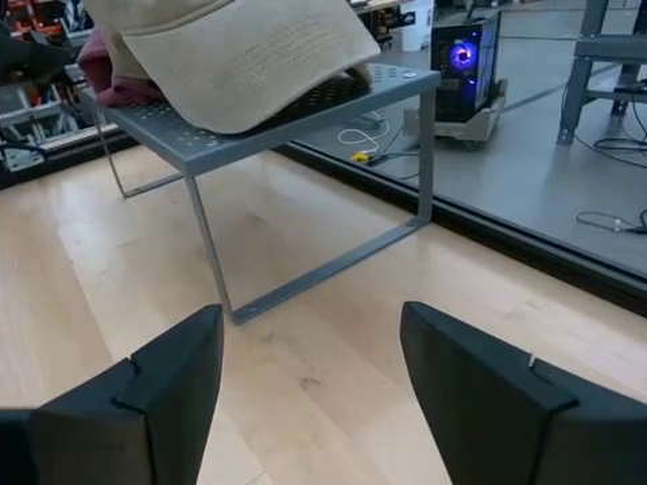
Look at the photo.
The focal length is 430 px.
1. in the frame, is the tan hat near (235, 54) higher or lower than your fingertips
Higher.
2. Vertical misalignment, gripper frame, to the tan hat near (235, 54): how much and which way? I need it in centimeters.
Up 8.2 cm.
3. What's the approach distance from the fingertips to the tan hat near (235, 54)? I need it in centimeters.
36.9 cm.
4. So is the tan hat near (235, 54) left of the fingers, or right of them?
Left.
